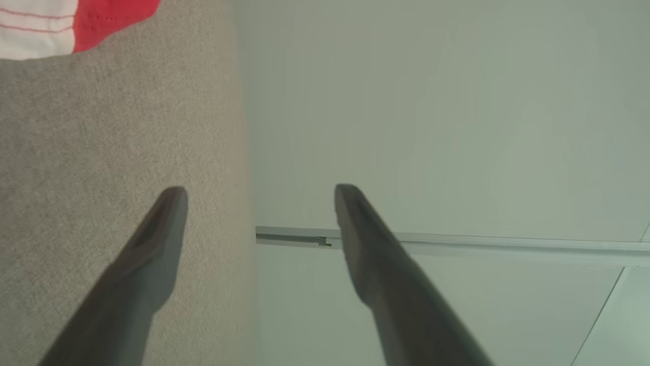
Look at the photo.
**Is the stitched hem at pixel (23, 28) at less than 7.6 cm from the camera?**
No.

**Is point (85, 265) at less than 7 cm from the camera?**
No.

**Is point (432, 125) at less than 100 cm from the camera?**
Yes.

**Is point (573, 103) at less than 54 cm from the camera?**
No.

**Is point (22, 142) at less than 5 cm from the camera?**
No.

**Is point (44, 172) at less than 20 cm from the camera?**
Yes.

